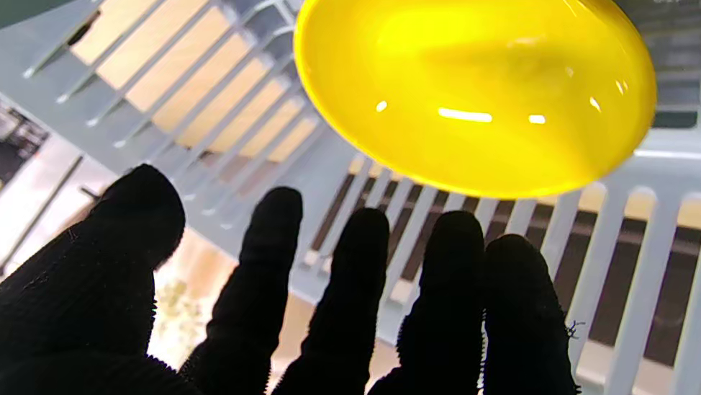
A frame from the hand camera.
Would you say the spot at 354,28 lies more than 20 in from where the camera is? no
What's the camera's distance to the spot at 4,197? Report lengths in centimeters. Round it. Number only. 204
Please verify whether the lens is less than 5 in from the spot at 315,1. no
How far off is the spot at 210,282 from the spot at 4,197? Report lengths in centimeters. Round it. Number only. 230
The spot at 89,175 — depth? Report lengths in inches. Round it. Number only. 48
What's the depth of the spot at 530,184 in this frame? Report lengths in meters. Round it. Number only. 0.21
